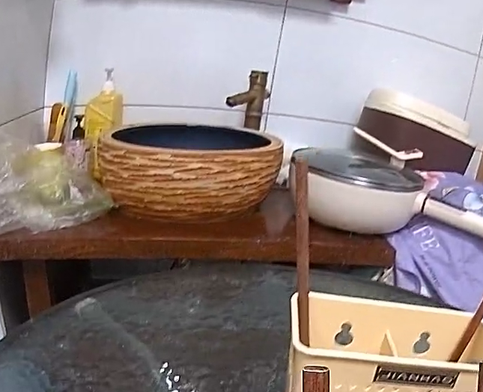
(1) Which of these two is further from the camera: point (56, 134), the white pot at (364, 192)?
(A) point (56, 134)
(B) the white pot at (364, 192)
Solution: (A) point (56, 134)
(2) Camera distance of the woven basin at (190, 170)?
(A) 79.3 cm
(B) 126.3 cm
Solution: (A) 79.3 cm
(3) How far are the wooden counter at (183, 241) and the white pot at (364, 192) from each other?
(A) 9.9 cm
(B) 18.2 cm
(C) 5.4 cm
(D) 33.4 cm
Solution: (D) 33.4 cm
